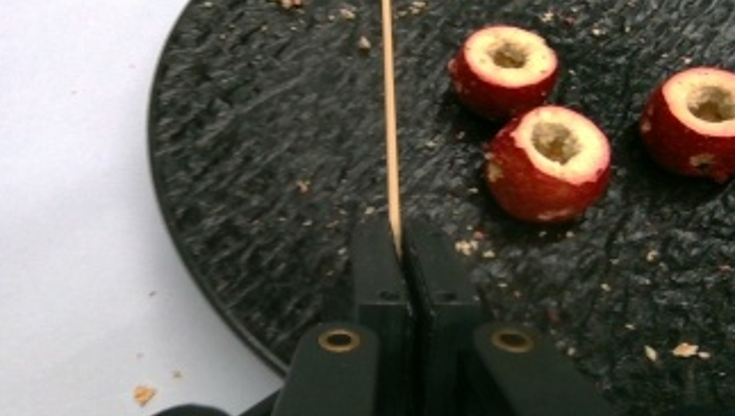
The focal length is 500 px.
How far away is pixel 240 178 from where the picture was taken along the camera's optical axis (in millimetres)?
130

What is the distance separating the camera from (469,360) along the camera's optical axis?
0.07 meters

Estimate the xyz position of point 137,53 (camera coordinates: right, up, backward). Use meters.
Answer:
(-0.082, 0.055, -0.175)

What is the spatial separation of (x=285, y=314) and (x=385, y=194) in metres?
0.05

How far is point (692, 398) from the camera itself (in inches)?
4.25

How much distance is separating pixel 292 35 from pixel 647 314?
0.428ft

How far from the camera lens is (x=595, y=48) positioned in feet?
0.58

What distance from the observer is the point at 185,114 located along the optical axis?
13.5 cm

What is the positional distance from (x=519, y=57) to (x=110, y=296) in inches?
5.33

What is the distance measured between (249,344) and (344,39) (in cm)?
10.7

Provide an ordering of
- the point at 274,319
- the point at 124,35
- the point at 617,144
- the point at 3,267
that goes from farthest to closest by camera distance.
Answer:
the point at 124,35, the point at 617,144, the point at 3,267, the point at 274,319

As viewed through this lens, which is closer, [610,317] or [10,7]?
[610,317]

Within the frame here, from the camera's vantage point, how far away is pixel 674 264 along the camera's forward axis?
13.2 cm

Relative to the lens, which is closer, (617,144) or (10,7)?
(617,144)

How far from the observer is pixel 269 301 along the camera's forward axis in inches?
4.36

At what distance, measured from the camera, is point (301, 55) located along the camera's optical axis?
0.16 metres

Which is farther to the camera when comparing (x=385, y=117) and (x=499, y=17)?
(x=499, y=17)

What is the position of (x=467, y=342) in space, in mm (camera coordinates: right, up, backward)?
(15, -20, -73)

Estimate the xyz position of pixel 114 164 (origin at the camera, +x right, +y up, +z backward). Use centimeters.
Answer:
(-7.9, 1.3, -15.1)

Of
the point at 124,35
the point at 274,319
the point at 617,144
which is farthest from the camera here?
the point at 124,35

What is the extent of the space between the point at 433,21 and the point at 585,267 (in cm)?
9.8

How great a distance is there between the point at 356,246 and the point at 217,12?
100 millimetres

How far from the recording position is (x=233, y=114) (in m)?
0.14
